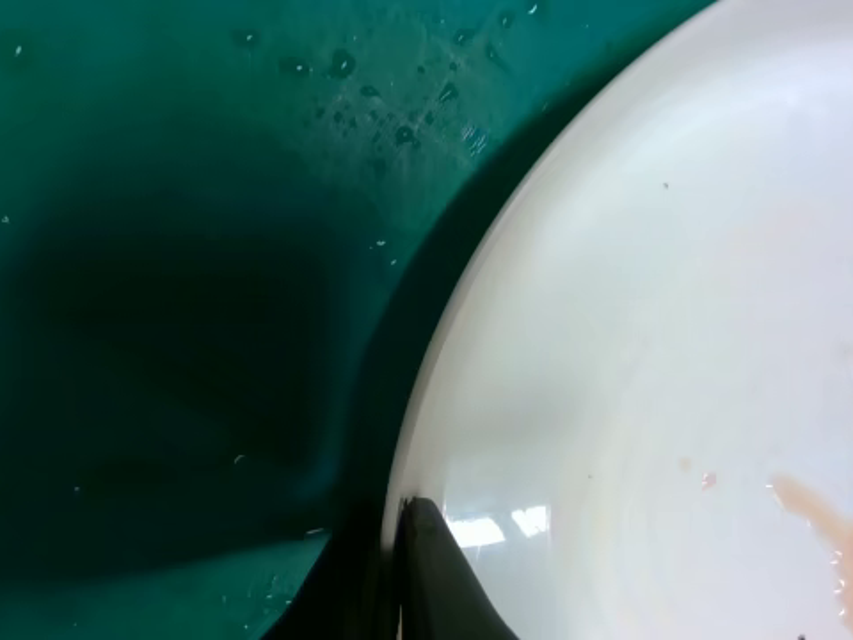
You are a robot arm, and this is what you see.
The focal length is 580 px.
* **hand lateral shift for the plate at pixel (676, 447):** right: 2.1 inches
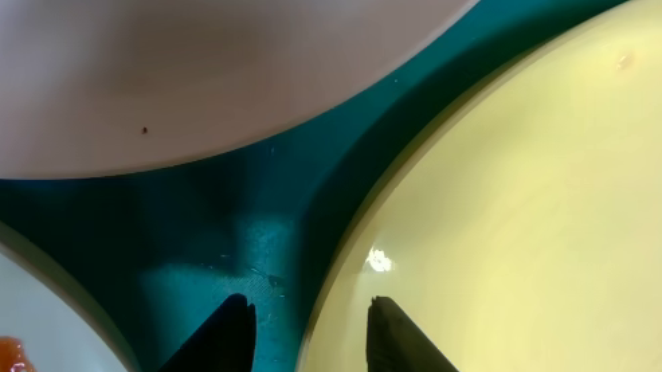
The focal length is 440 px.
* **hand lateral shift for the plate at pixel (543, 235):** right: 2.2 inches
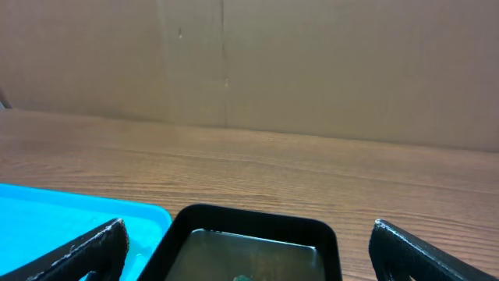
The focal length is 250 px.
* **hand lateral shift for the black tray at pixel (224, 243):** left: 1.2 inches
